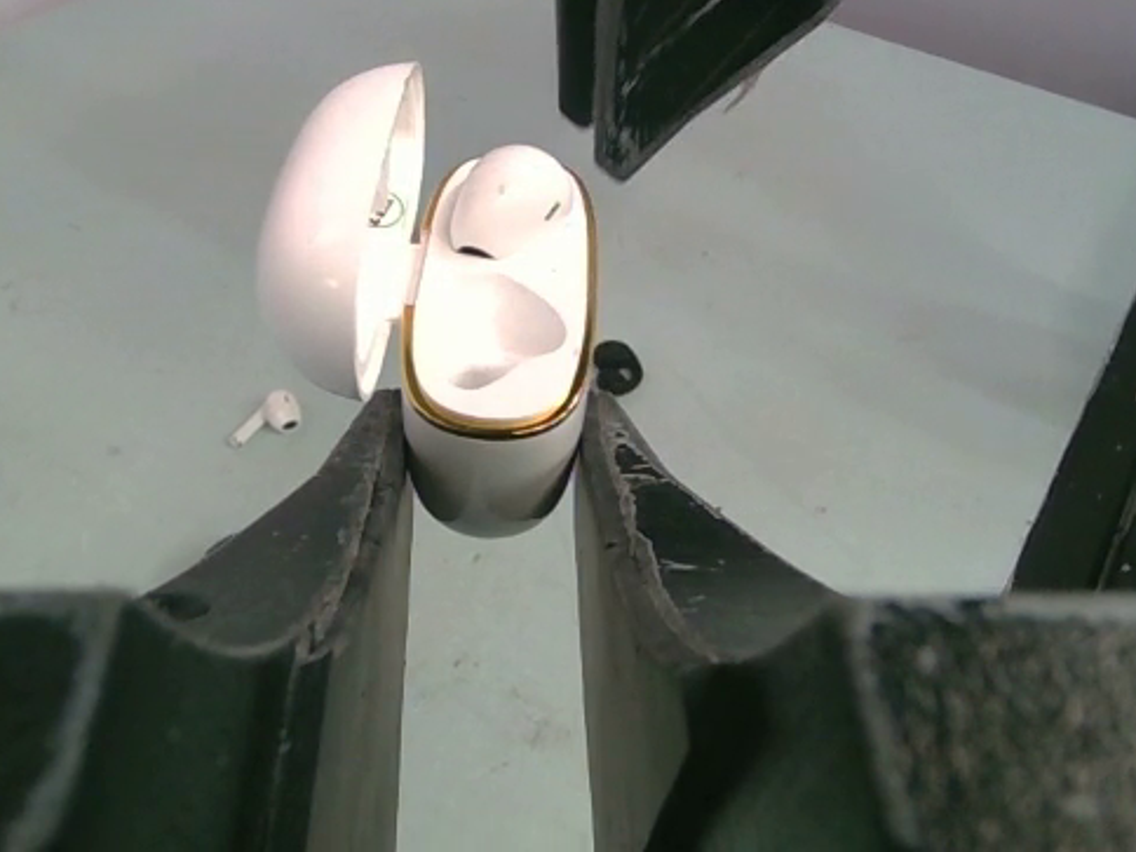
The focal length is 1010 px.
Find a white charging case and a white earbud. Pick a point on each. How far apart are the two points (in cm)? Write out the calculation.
White charging case: at (364, 271), depth ≈ 11.0 cm
White earbud: at (517, 193), depth ≈ 13.1 cm
Difference in the image plane ≈ 2.0 cm
Depth difference = 13.1 - 11.0 = 2.1 cm
Total distance = √(difference in the image plane² + depth difference²) = √(2.0² + 2.1²) = 2.9 cm
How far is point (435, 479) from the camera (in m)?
0.120
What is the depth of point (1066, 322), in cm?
49.1
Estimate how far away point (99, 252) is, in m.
0.519
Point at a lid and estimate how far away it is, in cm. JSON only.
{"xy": [350, 177], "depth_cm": 11.4}
